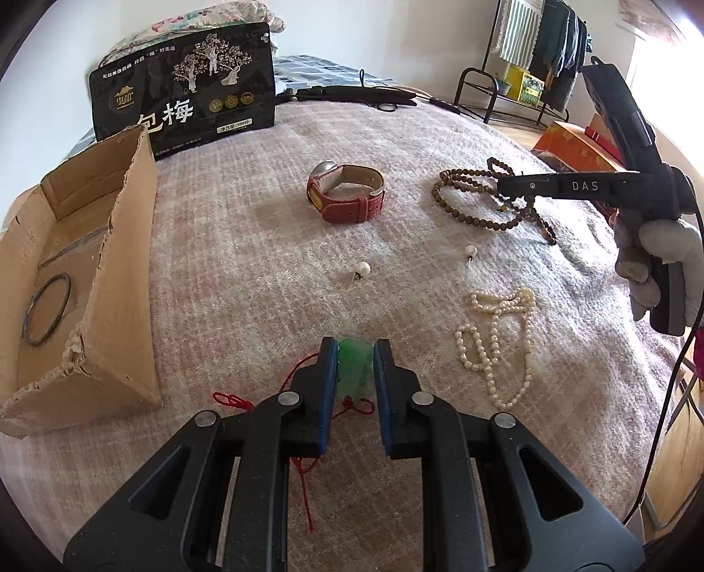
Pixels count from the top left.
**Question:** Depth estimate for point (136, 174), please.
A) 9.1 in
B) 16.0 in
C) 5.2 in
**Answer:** C) 5.2 in

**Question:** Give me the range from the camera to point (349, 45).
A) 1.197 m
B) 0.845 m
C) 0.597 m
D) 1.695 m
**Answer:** A) 1.197 m

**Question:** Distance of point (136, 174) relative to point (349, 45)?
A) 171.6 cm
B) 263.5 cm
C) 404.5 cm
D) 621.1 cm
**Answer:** A) 171.6 cm

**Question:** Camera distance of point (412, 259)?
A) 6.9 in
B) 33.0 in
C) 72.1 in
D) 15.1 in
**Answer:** A) 6.9 in

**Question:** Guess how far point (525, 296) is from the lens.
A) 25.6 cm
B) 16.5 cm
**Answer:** B) 16.5 cm

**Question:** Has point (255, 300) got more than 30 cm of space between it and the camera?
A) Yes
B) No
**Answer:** B) No

